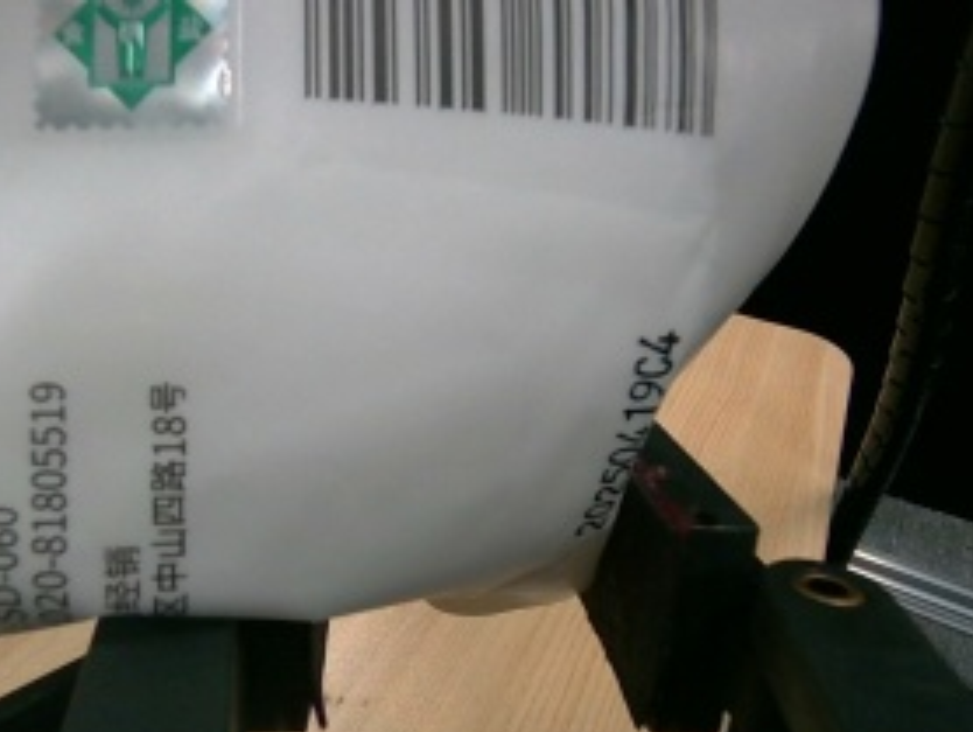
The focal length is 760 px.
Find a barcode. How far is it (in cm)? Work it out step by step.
Location: (607, 61)
Endpoints: (306, 68), (715, 68)
Size in the image = 715 − 306 = 409 px
Physical size ≈ 3.3 cm
Depth = focal length × physical size ÷ size in the image = 760 × 3.3 ÷ 409 = 6.1 cm
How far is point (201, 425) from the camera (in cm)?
6.0
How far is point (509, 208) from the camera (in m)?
0.060
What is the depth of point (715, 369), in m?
0.324
